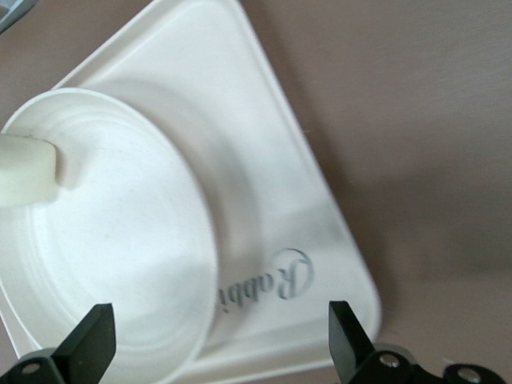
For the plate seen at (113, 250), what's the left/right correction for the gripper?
Left: 8.4 cm
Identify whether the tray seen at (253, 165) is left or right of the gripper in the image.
Right
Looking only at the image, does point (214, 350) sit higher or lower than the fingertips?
Lower
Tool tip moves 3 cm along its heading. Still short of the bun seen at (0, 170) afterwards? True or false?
True
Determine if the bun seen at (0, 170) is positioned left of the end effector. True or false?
True
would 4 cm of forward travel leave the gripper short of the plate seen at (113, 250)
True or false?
True
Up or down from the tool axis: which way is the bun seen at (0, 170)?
Up
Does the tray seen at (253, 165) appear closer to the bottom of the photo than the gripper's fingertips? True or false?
False
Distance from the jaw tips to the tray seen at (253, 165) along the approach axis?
4.9 cm
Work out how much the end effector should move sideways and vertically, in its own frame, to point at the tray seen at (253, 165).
Right: 1.5 cm and up: 6.0 cm
